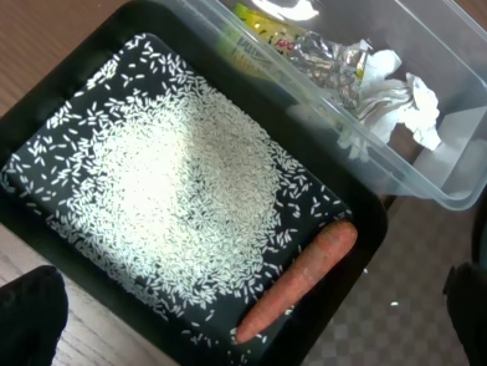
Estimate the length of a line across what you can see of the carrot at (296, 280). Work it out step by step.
Actual size: about 12.8 cm
Endpoints: (236, 341), (352, 224)
Size in pixels = sqrt((352 - 236)^2 + (341 - 224)^2) = 165 px
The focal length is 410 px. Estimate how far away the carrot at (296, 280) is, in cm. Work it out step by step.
Depth = focal length * actual size / size in pixels = 410 * 12.8 / 165 = 31.8 cm
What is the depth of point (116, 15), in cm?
30.5
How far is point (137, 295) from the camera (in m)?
0.304
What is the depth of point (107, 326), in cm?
29.6
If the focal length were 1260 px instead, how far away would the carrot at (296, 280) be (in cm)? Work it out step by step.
Depth = focal length * actual size / size in pixels = 1260 * 12.8 / 165 = 97.7 cm
